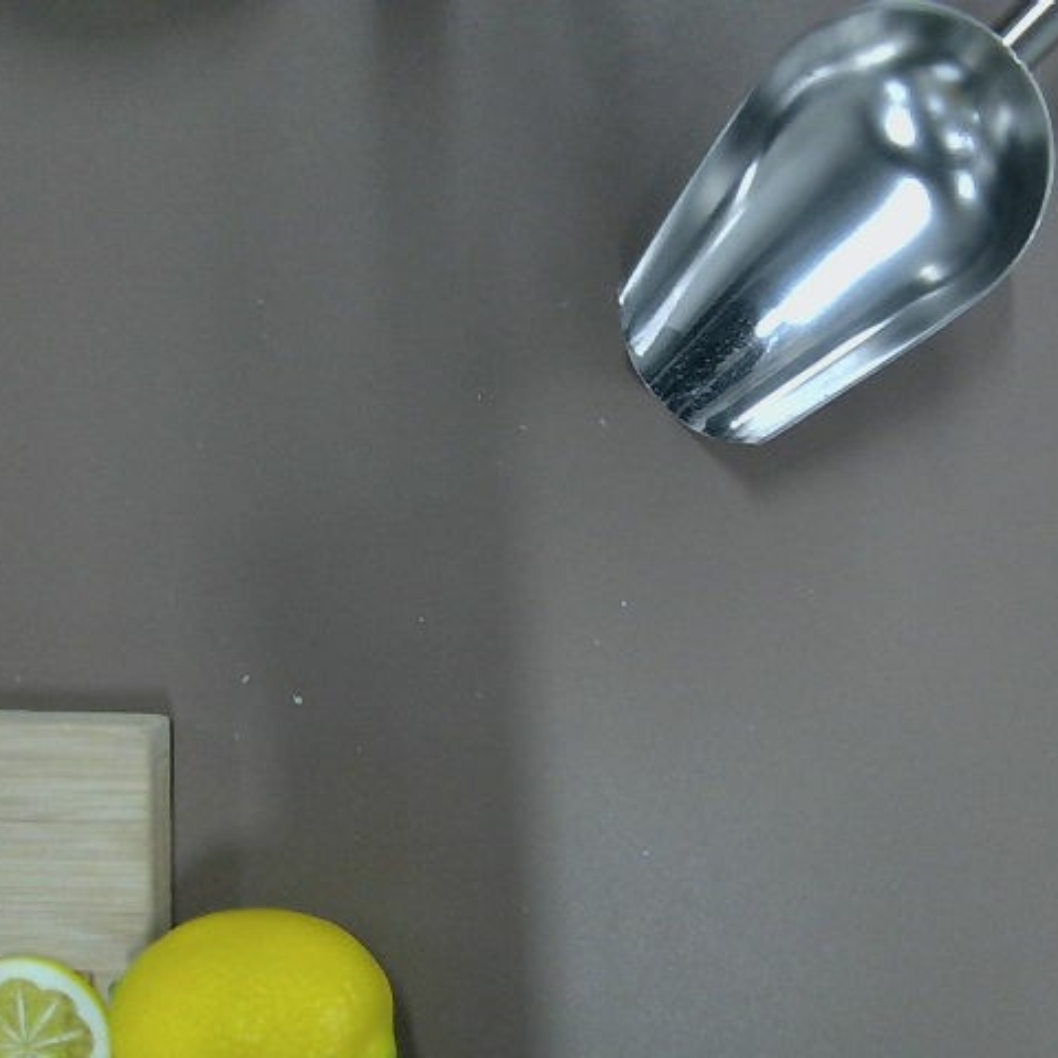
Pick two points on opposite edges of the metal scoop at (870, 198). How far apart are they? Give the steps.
Actual span ~ 9.6 cm
Edges: (745, 104), (990, 288)
Span in pixels = sqrt((990 - 745)**2 + (288 - 104)**2) = 306 px
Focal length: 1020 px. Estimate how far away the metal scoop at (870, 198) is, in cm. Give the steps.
Depth = focal length * actual span / span in pixels = 1020 * 9.6 / 306 = 32.0 cm
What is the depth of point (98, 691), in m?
0.358
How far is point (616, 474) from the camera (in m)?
0.355
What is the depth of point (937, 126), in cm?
32.5
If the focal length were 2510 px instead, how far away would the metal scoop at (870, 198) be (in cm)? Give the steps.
Depth = focal length * actual span / span in pixels = 2510 * 9.6 / 306 = 78.7 cm
